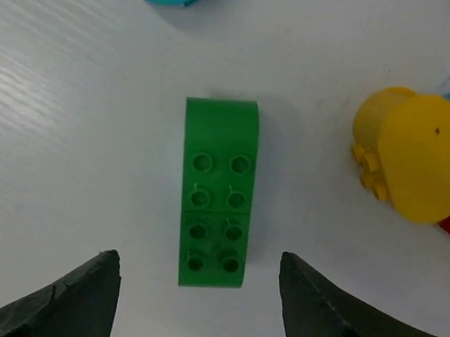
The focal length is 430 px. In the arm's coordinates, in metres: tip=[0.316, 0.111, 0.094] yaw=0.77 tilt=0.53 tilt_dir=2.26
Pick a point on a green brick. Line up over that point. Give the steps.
Green brick: at (222, 129)
Going straight down, the gripper lands at: (197, 215)
Offset right in the picture ≈ 0.011 m
Offset up in the picture ≈ 0.038 m
Picture right, in the arm's axes = (cos(yaw), sin(yaw)) = (cos(0.77), sin(0.77)) = (0.718, 0.696)
Picture up, in the arm's axes = (-sin(yaw), cos(yaw)) = (-0.696, 0.718)
Move = offset right × picture right + offset up × picture up = 0.011 × (0.718, 0.696) + 0.038 × (-0.696, 0.718) = (-0.019, 0.035) m
Goal = tip + move = (0.316, 0.111) + (-0.019, 0.035) = (0.297, 0.146) m
Length of the move = √((-0.019)² + 0.035²) = 0.040 m
Lined up before the move (within 0.02 m)? 0.040 ≥ 0.02, so no
